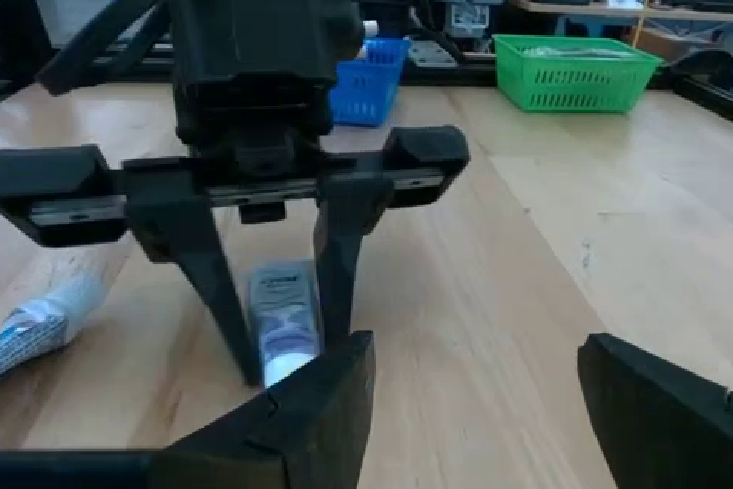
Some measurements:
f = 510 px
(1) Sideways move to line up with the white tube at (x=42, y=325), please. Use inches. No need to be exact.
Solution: left: 6 inches
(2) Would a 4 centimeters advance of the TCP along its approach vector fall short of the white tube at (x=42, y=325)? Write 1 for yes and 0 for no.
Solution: 1
